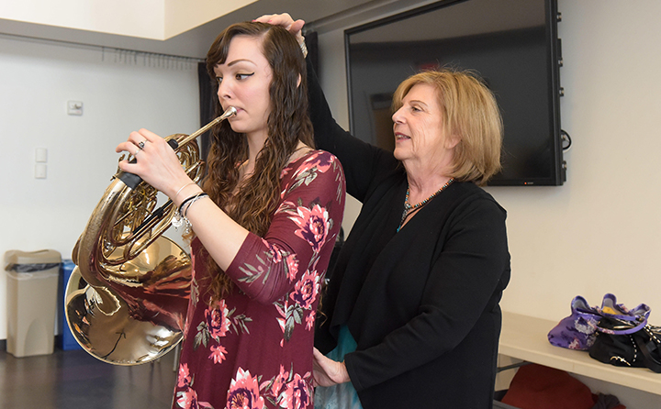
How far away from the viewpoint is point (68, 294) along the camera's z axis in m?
1.40

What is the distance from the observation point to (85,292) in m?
1.40

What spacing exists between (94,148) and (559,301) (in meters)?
3.67

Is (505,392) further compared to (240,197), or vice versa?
(505,392)

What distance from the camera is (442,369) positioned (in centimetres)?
127

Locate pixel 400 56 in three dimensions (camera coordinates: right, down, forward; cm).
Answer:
(38, -80, 320)

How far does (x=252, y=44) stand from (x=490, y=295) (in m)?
0.71

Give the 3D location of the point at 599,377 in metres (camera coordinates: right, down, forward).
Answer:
(0.89, 0.57, 1.95)

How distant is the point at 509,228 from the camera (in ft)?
9.55

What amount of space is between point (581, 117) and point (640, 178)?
373 mm

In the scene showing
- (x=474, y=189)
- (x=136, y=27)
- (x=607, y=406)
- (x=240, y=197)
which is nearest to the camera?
(x=240, y=197)

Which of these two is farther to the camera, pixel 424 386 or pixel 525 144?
pixel 525 144

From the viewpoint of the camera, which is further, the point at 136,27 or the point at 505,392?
the point at 136,27

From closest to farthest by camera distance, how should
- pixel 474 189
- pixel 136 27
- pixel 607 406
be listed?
1. pixel 474 189
2. pixel 607 406
3. pixel 136 27

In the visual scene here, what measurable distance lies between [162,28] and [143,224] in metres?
3.39

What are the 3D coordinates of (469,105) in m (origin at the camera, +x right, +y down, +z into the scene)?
(0.33, -0.24, 1.42)

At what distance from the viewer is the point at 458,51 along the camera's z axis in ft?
9.42

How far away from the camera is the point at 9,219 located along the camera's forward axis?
444 cm

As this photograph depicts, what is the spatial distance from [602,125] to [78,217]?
3866 millimetres

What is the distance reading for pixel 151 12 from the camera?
166 inches

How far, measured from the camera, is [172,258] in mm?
1475

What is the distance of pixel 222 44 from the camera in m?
1.12

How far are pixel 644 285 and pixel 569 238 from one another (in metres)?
0.38
